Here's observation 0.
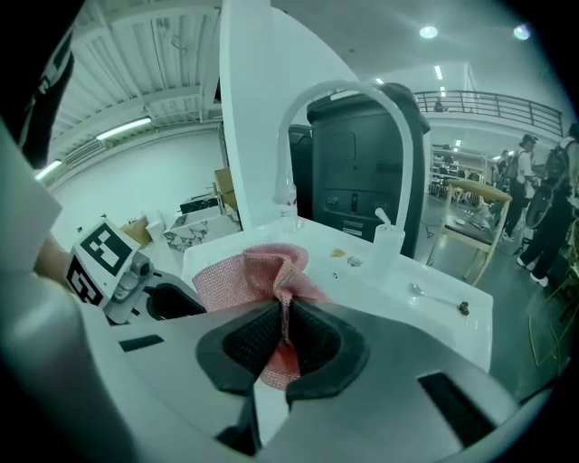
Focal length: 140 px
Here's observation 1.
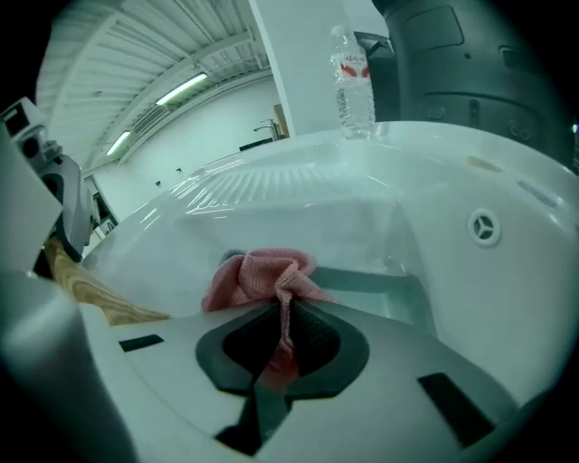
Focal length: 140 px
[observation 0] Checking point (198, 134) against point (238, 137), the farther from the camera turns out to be point (198, 134).
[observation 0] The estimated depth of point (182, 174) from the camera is 2.587 m.
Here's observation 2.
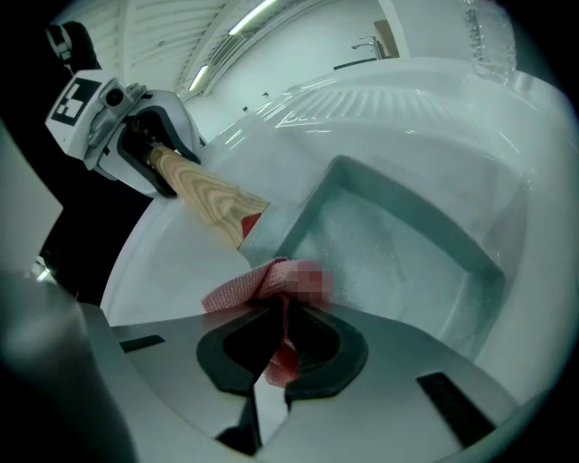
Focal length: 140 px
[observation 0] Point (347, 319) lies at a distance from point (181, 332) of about 0.085 m.
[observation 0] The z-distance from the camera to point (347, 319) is 0.063 m.
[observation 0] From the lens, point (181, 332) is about 0.045 m away.
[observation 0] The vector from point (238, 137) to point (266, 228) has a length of 0.380 m.
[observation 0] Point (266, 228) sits 0.563 m from the camera.
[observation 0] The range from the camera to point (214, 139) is 2.675 m.
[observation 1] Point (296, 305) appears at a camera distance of 0.090 m.
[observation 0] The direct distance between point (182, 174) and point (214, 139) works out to 1.119 m.
